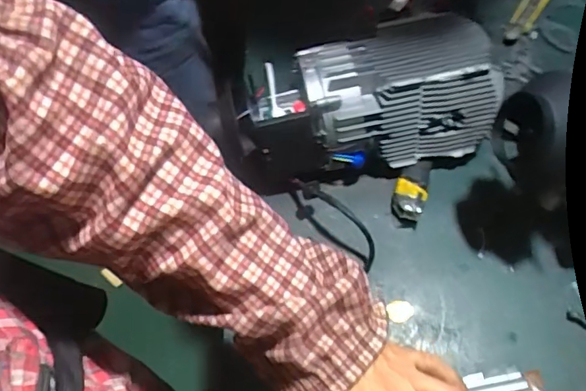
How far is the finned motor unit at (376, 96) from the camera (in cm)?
59.2
